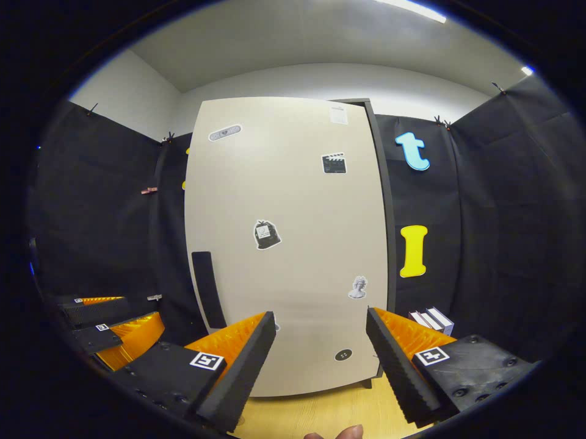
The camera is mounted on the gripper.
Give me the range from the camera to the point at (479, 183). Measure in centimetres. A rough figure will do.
61 cm
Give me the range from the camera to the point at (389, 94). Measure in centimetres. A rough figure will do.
100 cm
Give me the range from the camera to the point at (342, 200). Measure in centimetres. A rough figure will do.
35 cm
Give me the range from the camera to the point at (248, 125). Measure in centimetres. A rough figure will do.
34 cm
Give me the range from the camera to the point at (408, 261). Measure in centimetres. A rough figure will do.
82 cm
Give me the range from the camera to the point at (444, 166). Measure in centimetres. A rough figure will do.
80 cm
